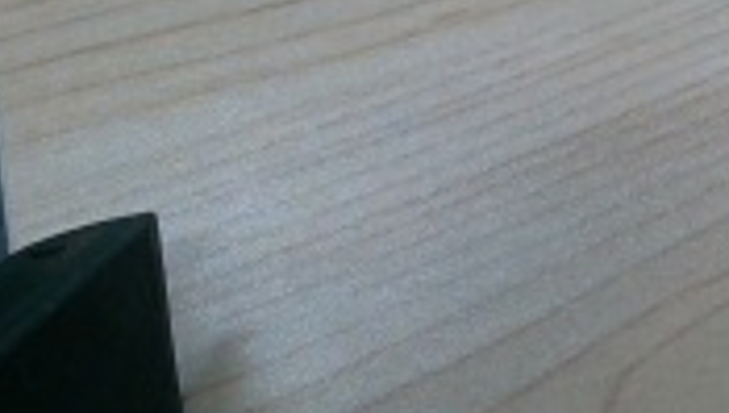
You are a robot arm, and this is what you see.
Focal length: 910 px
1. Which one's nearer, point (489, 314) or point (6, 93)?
point (489, 314)
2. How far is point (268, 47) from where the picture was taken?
12.4 cm
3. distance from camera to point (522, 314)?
10.2 cm
